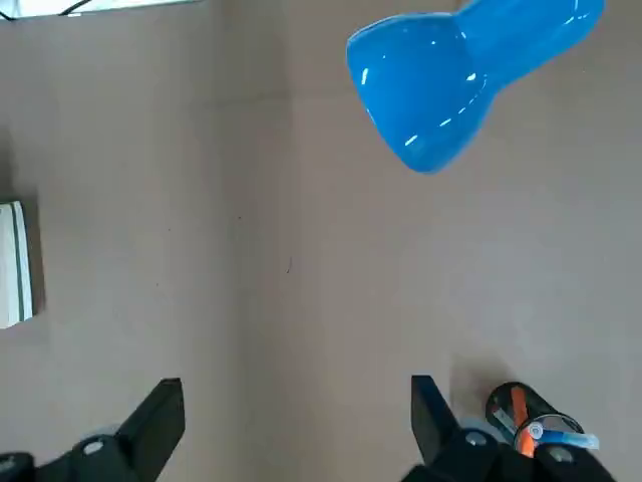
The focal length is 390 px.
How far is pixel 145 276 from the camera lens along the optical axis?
22.00 inches

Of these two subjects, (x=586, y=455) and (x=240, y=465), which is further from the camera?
(x=240, y=465)

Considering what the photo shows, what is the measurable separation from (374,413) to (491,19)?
516 mm

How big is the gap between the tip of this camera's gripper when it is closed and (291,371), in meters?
0.431

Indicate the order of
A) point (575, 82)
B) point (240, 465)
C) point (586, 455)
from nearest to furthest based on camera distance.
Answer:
point (586, 455), point (575, 82), point (240, 465)

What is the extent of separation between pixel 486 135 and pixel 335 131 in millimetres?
207

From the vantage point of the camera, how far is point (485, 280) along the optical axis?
21.61 inches

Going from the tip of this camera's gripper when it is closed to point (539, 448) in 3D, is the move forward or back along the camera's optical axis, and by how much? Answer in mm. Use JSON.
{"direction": "back", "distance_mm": 63}

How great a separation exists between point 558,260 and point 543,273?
2.8 centimetres

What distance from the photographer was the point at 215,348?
0.565m

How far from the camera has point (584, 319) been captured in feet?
1.806

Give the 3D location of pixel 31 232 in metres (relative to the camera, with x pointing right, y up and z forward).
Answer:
(-0.421, 0.015, 0.557)

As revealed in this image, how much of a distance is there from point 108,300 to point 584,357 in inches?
27.30

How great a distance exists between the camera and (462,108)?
0.238 m

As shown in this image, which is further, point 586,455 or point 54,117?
point 54,117

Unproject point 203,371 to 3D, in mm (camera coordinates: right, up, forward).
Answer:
(-175, -188, 568)

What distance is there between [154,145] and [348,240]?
30.4 cm

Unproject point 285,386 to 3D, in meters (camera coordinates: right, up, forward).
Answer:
(-0.054, -0.209, 0.567)

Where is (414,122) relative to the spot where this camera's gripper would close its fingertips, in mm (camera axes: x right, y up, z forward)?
(66, 129, 84)

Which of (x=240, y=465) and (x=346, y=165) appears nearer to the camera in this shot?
(x=346, y=165)

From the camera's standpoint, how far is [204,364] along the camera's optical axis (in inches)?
22.31

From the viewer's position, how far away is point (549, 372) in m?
0.557

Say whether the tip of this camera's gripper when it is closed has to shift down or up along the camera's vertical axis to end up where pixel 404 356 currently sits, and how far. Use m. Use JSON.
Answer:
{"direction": "down", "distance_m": 0.110}

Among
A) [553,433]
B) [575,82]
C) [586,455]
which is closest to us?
[586,455]

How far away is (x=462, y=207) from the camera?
1.776ft

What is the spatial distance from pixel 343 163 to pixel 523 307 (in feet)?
1.075

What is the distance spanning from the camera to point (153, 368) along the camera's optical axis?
1.867 feet
